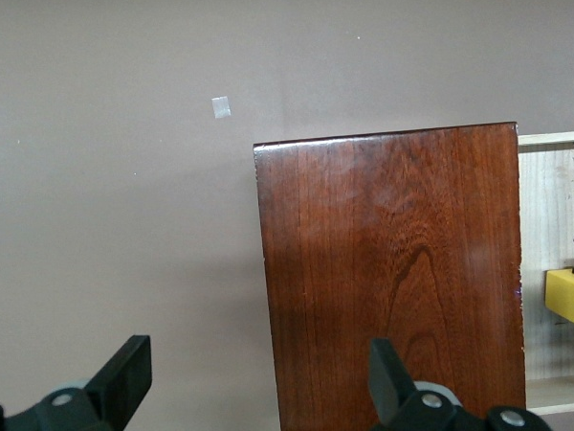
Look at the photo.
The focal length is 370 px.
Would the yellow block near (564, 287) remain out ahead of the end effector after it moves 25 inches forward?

Nope.

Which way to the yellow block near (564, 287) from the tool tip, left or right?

It's right for the yellow block near (564, 287).

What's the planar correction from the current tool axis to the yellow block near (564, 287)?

Shift 13.5 inches to the right and 2.3 inches down.

